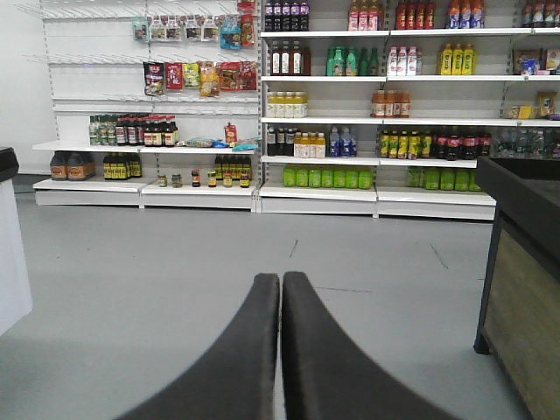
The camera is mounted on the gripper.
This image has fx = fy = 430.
[request] how far past pixel (205, 372) is pixel (88, 194), depth-wise
[reply] 331 cm.
[request] What distance is pixel (325, 62) from the camera at?
[reply] 325 cm.
[request] For this image, is the camera closer to pixel (92, 34) or not, when compared with pixel (479, 374)?
[reply] No.
[request] What's the distance from my viewpoint to pixel (420, 202)?
[reply] 307 cm.
[request] Tell me how far into the scene pixel (159, 137) sits, measured from the camera.
[reply] 329 cm.
[request] How far is pixel (205, 372) away from pixel (92, 34)?
[reply] 387 cm.
